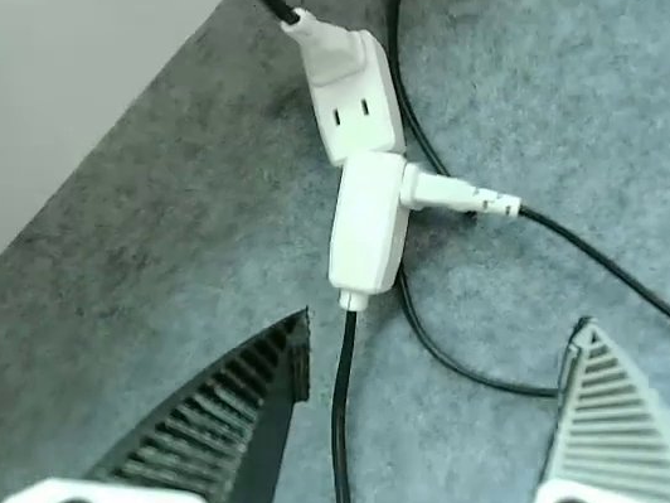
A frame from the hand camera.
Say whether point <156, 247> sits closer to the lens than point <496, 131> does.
Nope
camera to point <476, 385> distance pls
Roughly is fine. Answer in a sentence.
From where the picture was taken, point <476, 385> is about 20 cm away.
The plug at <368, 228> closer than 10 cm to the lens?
Nope
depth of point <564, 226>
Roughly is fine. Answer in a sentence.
The camera is separated from point <564, 226> by 20 cm.
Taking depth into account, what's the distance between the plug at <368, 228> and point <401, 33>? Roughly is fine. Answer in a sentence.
As the crow flies, the plug at <368, 228> to point <401, 33> is 10 cm.
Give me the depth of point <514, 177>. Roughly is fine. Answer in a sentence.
The range from the camera to point <514, 177> is 21 cm.
